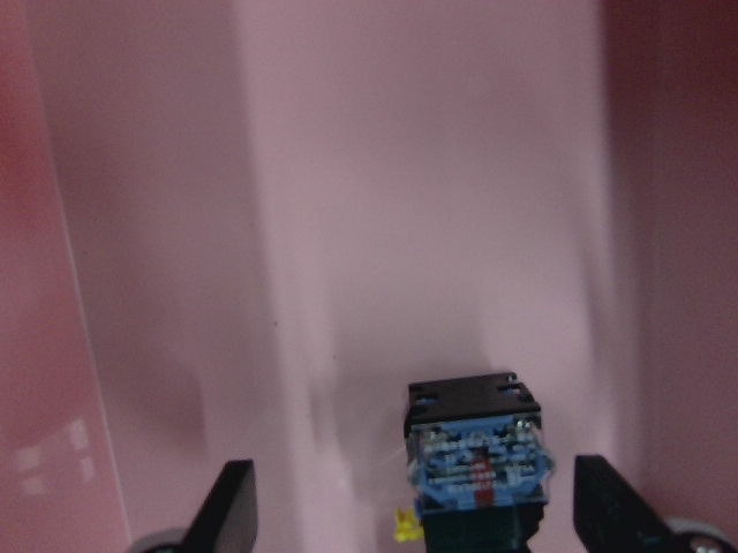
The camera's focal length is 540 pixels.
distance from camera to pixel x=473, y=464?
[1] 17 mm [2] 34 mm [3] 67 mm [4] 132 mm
[4]
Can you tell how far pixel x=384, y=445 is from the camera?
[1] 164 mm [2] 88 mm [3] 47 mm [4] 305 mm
[1]
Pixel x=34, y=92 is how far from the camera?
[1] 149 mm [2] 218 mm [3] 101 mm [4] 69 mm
[1]
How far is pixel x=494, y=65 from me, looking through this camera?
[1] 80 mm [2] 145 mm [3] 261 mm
[2]
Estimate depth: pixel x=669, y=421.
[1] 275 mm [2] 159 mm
[2]
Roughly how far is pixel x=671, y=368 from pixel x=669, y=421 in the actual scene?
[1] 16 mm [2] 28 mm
[1]
